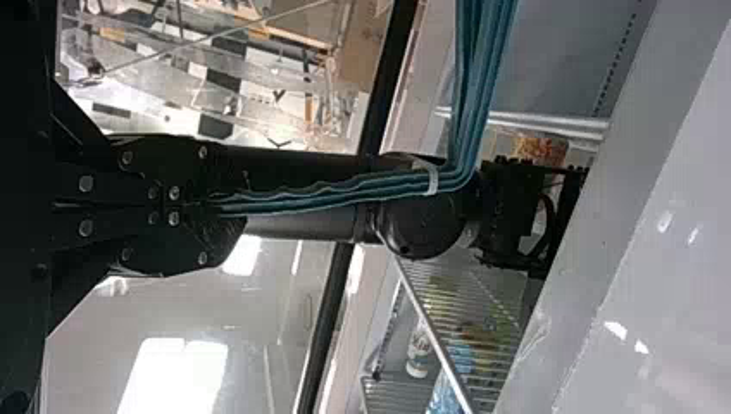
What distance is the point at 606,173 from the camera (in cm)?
20.0

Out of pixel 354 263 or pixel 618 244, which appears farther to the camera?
pixel 354 263

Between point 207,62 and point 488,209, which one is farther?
point 207,62

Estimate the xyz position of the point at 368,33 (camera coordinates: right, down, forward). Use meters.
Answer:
(0.004, -0.296, 0.641)

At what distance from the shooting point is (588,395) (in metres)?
0.20

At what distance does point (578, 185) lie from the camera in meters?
0.34

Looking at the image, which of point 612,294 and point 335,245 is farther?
point 335,245

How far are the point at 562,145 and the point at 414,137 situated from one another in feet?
0.88

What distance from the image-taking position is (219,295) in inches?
28.24

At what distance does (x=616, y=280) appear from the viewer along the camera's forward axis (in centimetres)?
18.8

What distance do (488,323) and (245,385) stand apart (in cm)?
53.4

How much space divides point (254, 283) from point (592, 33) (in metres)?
0.75

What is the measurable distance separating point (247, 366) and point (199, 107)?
1.703 ft

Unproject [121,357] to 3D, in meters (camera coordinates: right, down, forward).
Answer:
(-0.466, 0.292, 0.707)

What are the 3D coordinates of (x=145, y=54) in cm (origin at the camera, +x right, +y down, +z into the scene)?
(-34.7, -23.8, 58.4)

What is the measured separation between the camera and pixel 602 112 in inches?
25.40

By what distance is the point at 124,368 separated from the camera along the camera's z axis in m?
0.71

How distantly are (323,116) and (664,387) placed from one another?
0.59 metres

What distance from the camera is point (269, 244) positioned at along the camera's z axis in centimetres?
71.3

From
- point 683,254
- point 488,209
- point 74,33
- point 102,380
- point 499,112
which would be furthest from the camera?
point 102,380

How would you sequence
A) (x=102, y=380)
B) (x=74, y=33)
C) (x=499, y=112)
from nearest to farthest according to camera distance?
(x=499, y=112) → (x=74, y=33) → (x=102, y=380)

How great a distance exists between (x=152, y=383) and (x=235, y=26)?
2.265ft

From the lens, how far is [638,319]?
0.18 m
